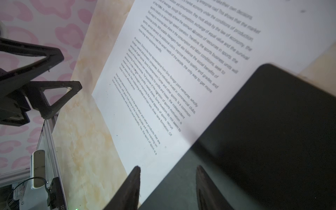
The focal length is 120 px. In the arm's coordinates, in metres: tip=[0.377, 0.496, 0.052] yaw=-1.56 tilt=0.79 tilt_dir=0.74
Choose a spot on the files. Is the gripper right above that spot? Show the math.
Files: at (163, 72)
Going straight down, the gripper lands at: (184, 159)
Gap right in the picture ≈ -0.027 m
Gap up in the picture ≈ 0.093 m
Picture right, in the arm's axes = (cos(yaw), sin(yaw)) = (cos(-1.56), sin(-1.56)) = (0.011, -1.000)
Picture up, in the arm's axes = (-sin(yaw), cos(yaw)) = (1.000, 0.011)
Move = gap right × picture right + gap up × picture up = -0.027 × (0.011, -1.000) + 0.093 × (1.000, 0.011) = (0.093, 0.028) m
New position = tip + move = (0.377, 0.496) + (0.093, 0.028) = (0.470, 0.524) m
Distance to move = √(0.093² + 0.028²) = 0.097 m
Lined up (within 0.02 m)? 0.097 ≥ 0.02, so no
